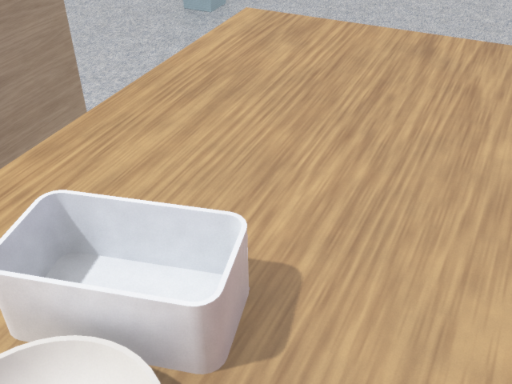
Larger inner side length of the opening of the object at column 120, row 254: 4.7 inches
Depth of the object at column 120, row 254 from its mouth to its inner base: 1.8 inches
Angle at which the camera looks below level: 36°
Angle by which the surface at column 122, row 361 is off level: 67°
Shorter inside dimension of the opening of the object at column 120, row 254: 2.6 inches
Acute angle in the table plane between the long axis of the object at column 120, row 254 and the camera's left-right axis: 13°
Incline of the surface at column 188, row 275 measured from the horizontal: 0°
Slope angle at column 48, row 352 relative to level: 66°
